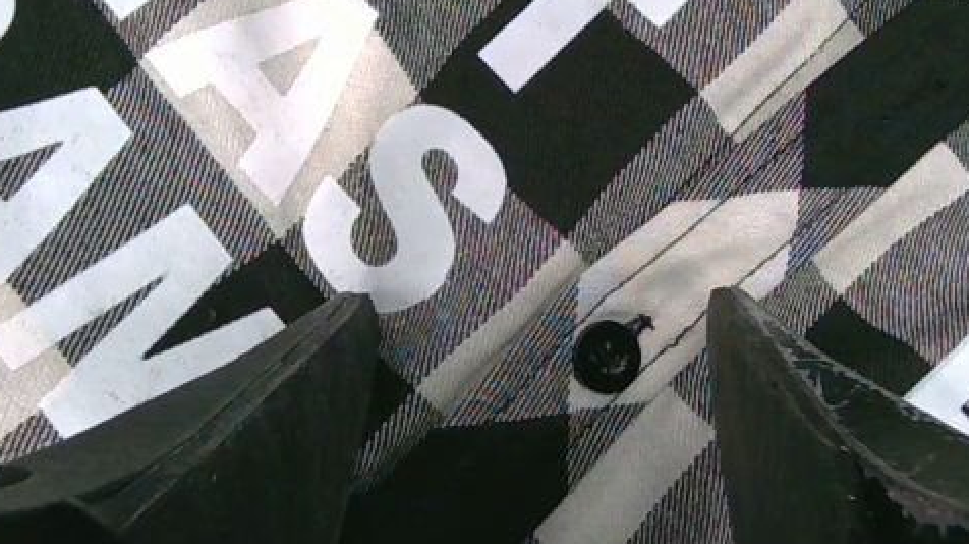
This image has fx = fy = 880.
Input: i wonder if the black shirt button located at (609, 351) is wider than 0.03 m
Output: no
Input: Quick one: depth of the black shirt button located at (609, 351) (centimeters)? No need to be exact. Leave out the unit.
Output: 15
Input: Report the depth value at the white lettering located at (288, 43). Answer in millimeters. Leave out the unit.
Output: 152
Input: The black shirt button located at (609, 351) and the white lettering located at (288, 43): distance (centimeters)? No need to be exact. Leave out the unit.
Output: 8
